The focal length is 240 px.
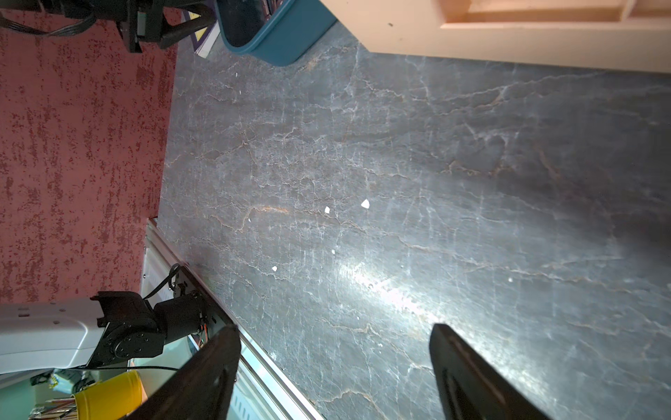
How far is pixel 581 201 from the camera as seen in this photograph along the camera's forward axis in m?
0.148

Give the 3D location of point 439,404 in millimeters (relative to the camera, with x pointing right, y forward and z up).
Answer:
(91, 199, -155)

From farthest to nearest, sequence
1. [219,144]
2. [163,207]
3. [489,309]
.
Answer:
[163,207] > [219,144] > [489,309]

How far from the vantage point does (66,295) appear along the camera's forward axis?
1.778 ft

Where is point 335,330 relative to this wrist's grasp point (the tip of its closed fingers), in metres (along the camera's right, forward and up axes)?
(0.004, 0.169, -0.078)

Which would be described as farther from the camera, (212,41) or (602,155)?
(212,41)

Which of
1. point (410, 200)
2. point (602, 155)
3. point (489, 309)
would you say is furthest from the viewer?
point (410, 200)

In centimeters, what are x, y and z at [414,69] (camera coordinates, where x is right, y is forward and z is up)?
(7.4, 21.0, 11.4)

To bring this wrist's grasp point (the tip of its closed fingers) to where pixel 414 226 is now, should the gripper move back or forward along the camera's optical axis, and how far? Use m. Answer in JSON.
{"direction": "forward", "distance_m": 0.114}

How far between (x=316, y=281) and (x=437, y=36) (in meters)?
0.244

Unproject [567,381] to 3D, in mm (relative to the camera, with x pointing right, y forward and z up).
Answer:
(153, 152, -105)

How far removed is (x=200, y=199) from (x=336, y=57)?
13.42 inches

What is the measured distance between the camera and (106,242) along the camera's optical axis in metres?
0.562

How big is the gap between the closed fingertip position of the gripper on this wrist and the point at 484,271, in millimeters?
141

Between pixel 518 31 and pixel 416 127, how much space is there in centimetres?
8.5

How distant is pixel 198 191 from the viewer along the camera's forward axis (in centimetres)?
44.9

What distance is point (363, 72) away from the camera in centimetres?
24.0

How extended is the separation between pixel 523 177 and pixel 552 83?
0.059 metres

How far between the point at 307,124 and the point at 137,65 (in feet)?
1.550

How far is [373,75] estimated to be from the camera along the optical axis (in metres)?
0.233

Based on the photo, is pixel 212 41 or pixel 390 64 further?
pixel 212 41

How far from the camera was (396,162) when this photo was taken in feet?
0.721

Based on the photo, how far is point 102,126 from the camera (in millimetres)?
488

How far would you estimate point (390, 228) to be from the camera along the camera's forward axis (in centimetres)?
22.3

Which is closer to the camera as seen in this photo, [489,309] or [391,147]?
[489,309]

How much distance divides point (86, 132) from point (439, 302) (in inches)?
26.92

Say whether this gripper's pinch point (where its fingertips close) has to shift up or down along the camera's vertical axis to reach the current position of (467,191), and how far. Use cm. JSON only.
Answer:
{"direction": "up", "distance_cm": 6.2}
